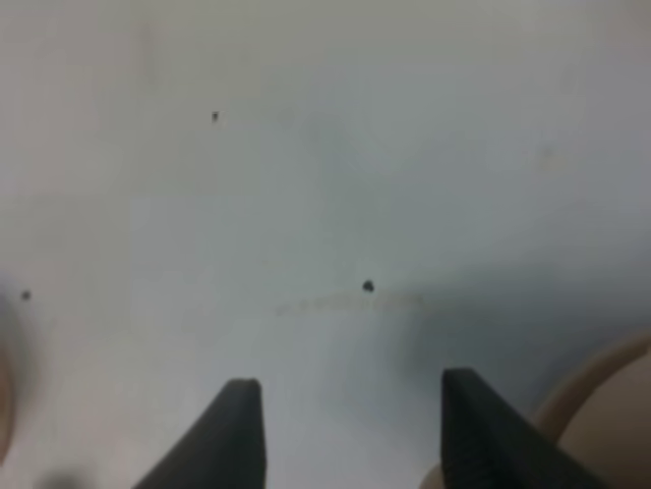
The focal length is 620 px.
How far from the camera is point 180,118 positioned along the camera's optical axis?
0.641 ft

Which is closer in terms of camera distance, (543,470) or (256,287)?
(543,470)

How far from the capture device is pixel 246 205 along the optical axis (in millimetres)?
189

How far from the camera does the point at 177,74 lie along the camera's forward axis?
0.20 m

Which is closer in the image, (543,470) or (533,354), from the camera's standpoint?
(543,470)

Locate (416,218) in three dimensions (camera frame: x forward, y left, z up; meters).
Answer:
(0.179, -0.026, 0.008)

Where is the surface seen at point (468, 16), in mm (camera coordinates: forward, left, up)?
(183, -41, 67)

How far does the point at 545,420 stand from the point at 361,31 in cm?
12.3

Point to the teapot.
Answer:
(602, 409)

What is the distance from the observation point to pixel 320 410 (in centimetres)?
17.8

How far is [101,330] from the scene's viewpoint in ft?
0.63

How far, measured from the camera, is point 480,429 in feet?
0.30

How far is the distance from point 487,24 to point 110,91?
11.9 centimetres

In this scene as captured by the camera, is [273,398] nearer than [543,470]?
No

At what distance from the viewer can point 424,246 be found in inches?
7.01

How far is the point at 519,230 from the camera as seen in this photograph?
6.82 inches

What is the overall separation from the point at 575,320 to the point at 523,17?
87 millimetres

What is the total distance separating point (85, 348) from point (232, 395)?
0.345 ft
